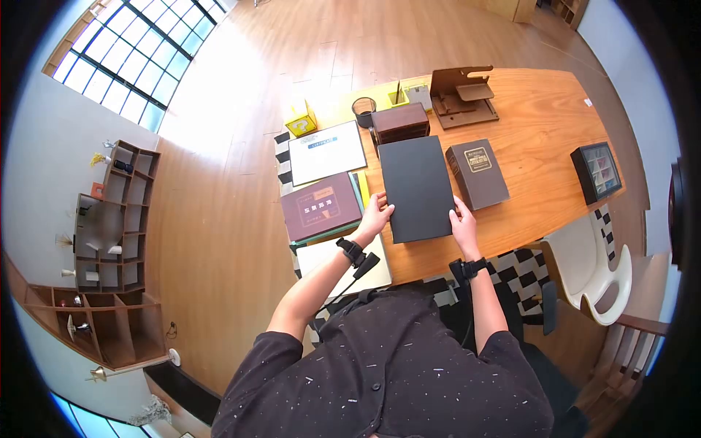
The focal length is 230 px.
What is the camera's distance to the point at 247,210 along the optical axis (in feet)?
5.63

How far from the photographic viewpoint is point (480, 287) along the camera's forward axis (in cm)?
38.6

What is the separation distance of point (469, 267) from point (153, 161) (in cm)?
351.0

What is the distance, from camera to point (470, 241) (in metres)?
0.44

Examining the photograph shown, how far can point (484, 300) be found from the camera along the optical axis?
37.3 cm

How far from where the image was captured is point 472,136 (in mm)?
710

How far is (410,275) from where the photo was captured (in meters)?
0.72

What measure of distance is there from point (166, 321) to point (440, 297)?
8.748 ft

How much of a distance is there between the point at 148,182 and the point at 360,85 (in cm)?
288.6

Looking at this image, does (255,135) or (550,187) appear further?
(255,135)

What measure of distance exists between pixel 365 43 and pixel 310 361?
2.38 metres

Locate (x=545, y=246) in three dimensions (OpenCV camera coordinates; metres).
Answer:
(1.074, 0.177, 0.822)

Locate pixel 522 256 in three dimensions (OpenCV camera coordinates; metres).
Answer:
(1.274, 0.303, 1.204)

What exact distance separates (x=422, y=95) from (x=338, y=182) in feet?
1.49

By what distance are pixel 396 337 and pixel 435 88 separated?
812mm

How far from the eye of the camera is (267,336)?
0.32 meters

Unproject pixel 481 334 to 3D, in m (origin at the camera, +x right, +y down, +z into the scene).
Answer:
(0.290, 0.254, 0.354)

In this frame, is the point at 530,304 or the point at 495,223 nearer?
the point at 495,223

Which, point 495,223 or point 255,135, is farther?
point 255,135

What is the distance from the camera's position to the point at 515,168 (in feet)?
2.13

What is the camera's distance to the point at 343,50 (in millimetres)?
1787

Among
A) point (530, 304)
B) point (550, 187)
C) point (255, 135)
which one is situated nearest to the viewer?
point (550, 187)

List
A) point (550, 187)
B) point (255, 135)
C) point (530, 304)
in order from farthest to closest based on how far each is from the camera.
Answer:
point (255, 135), point (530, 304), point (550, 187)
